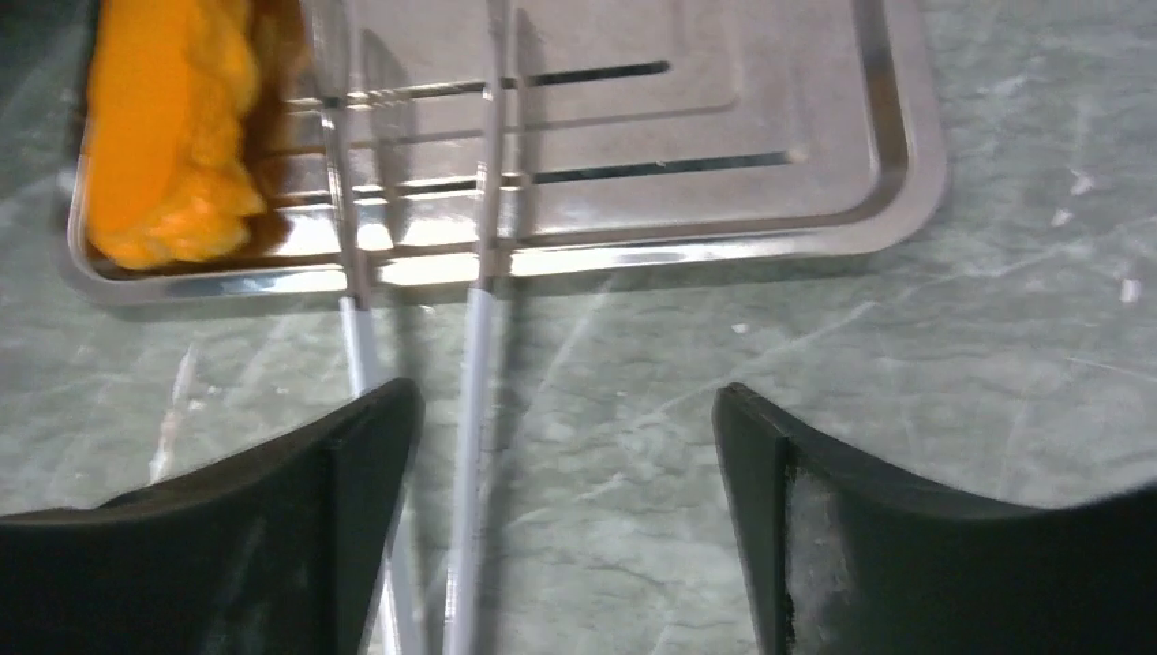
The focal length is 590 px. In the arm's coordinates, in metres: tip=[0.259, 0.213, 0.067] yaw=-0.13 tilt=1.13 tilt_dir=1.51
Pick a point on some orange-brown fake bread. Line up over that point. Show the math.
Orange-brown fake bread: pixel (175, 78)
Where the gripper would land: (597, 421)
Offset right in the picture ≈ -0.156 m
Offset up in the picture ≈ 0.125 m
Picture right, in the arm's axes = (cos(yaw), sin(yaw)) = (cos(-0.13), sin(-0.13)) = (0.992, -0.130)
Picture up, in the arm's axes = (-sin(yaw), cos(yaw)) = (0.130, 0.992)
Move = offset right × picture right + offset up × picture up = -0.156 × (0.992, -0.130) + 0.125 × (0.130, 0.992) = (-0.139, 0.144) m
Target = tip + move = (0.259, 0.213) + (-0.139, 0.144) = (0.120, 0.357) m
Distance to move = √((-0.139)² + 0.144²) = 0.200 m
Lined up before moving (within 0.02 m)? 0.200 ≥ 0.02, so no
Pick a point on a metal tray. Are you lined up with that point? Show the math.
Metal tray: pixel (725, 135)
Where the gripper would land: (597, 421)
Offset right in the picture ≈ 0.050 m
Offset up in the picture ≈ 0.107 m
Picture right, in the arm's axes = (cos(yaw), sin(yaw)) = (cos(-0.13), sin(-0.13)) = (0.992, -0.130)
Picture up, in the arm's axes = (-sin(yaw), cos(yaw)) = (0.130, 0.992)
Move = offset right × picture right + offset up × picture up = 0.050 × (0.992, -0.130) + 0.107 × (0.130, 0.992) = (0.064, 0.100) m
Target = tip + move = (0.259, 0.213) + (0.064, 0.100) = (0.323, 0.313) m
Distance to move = √(0.064² + 0.100²) = 0.119 m
Lined up (within 0.02 m)? 0.119 ≥ 0.02, so no
